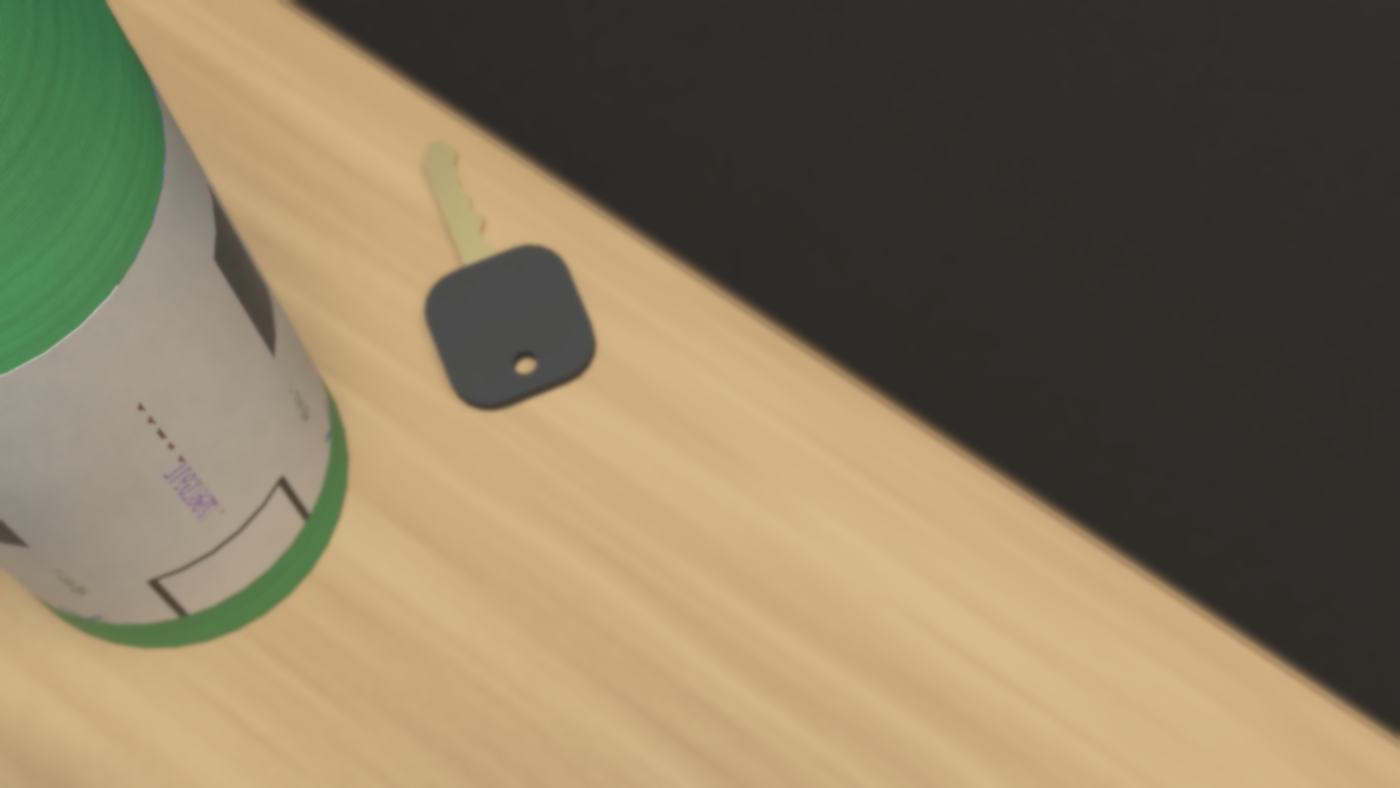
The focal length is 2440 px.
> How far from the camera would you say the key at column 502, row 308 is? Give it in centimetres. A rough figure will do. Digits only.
41
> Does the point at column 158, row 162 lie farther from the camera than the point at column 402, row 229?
Nope
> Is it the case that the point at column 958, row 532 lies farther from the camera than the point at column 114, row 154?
Yep
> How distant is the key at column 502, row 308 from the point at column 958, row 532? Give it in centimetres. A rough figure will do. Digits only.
8
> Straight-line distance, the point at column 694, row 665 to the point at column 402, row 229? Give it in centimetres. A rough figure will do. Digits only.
9
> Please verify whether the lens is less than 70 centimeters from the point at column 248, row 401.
Yep
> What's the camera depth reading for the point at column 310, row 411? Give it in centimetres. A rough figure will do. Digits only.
38
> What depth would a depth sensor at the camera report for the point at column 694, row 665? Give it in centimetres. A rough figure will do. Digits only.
39
